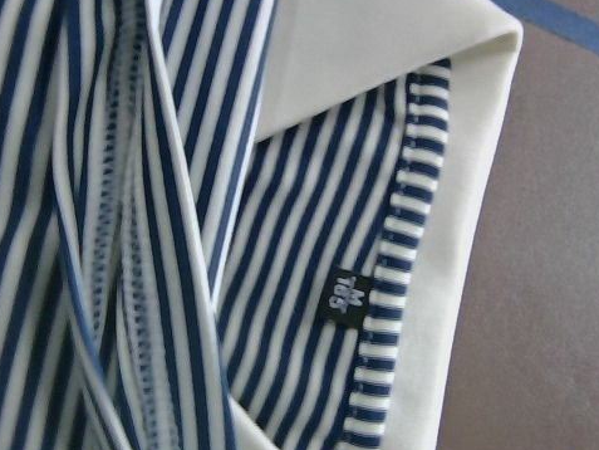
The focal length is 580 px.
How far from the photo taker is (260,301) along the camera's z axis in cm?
15.4

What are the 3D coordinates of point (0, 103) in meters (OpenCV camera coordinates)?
(-0.069, -0.028, 0.131)

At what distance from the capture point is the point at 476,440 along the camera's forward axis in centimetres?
18.1

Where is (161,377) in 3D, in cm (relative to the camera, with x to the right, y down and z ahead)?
(-3.1, 3.4, 13.0)

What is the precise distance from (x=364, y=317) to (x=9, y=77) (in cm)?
10.6

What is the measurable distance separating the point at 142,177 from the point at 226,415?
0.188 feet

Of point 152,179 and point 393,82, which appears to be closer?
point 152,179

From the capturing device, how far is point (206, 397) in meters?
0.130

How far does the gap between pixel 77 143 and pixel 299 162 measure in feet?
0.189

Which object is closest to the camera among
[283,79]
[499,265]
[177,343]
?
[177,343]

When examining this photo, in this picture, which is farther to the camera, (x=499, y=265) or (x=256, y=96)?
(x=499, y=265)

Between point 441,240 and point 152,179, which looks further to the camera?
point 441,240

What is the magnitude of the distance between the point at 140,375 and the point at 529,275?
12.6cm

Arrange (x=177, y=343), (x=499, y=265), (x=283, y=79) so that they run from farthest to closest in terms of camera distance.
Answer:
1. (x=499, y=265)
2. (x=283, y=79)
3. (x=177, y=343)

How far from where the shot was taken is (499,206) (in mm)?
187

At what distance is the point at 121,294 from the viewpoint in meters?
0.132

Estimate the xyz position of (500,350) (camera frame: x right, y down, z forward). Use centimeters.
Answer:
(6.3, 3.9, 18.5)

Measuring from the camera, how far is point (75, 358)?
0.437ft

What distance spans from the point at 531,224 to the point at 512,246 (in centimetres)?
1.0

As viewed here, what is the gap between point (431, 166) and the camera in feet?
0.544

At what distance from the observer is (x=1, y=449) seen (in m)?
0.130

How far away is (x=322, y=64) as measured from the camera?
0.509 feet

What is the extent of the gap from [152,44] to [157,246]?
4.7 centimetres
